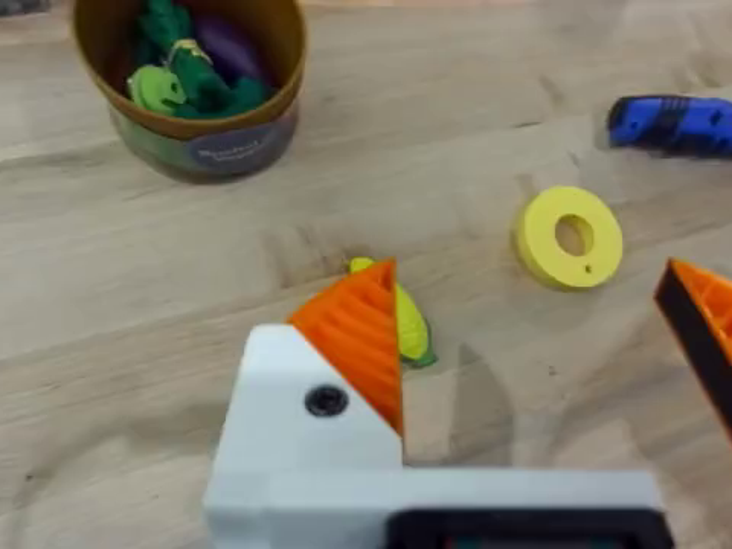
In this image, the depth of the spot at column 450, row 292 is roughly 45 cm.
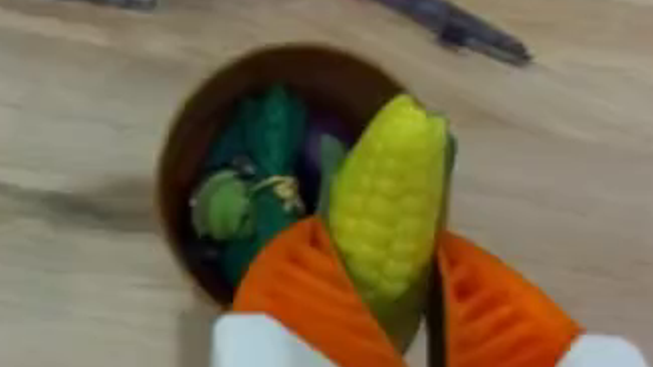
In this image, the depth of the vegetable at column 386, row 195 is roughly 18 cm.
